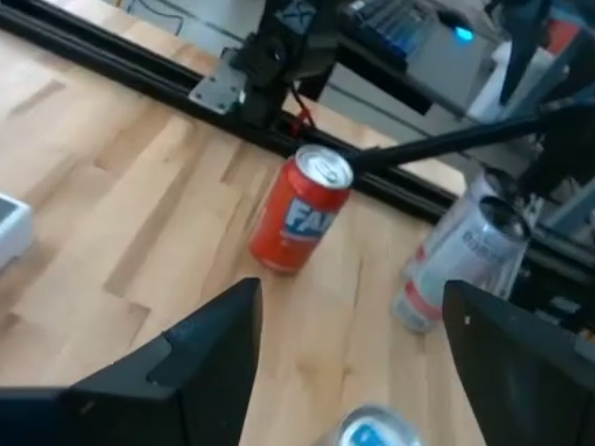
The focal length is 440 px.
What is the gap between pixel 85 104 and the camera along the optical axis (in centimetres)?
50.4

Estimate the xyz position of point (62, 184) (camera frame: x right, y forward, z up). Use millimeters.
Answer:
(-219, 417, 36)

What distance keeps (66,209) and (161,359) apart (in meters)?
0.384

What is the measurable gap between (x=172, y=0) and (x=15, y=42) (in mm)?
2522

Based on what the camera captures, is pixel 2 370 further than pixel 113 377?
Yes

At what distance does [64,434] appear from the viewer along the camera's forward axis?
0.037 m

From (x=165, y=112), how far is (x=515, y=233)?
1.370ft

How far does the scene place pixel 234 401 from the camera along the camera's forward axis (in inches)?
3.27

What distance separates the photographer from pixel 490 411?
8.3 centimetres

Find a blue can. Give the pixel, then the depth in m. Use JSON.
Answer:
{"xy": [370, 437], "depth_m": 0.219}

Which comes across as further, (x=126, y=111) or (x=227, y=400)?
(x=126, y=111)

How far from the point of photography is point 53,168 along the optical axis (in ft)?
1.398

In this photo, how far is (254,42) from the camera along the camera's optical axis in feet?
1.656

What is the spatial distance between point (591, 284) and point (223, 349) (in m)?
0.727

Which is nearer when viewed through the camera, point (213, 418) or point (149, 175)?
point (213, 418)

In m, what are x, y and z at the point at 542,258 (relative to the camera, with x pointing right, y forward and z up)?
(0.360, 0.634, -0.052)

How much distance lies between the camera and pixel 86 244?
1.262 ft

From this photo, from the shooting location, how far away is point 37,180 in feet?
1.341
